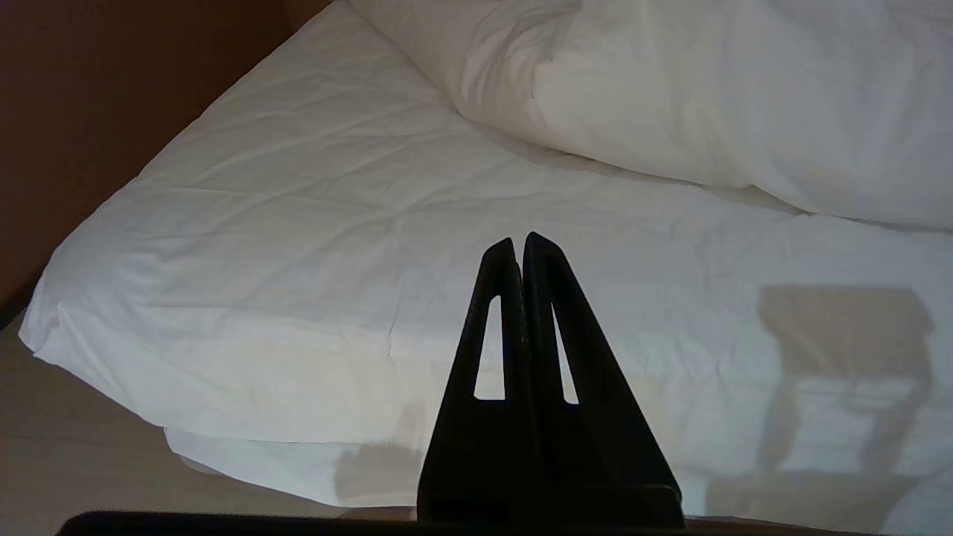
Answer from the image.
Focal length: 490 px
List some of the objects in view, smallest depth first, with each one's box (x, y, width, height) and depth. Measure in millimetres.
white duvet: [354, 0, 599, 228]; 448 mm
white duvet: [21, 3, 932, 530]; 471 mm

